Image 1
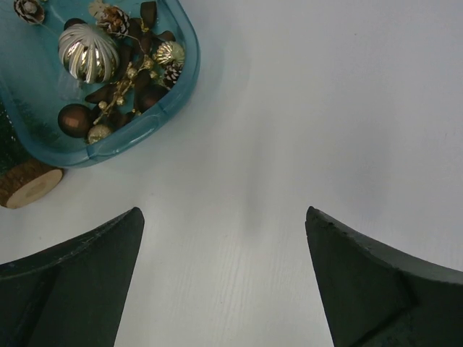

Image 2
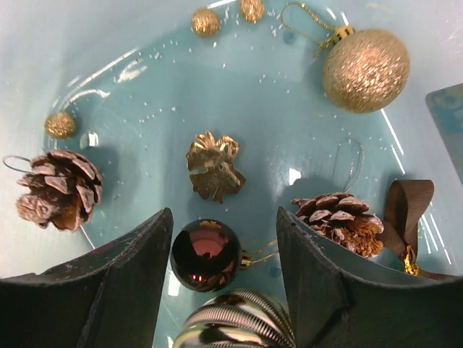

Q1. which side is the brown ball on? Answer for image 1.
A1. Left.

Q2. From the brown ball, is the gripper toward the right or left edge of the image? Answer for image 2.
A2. Left.

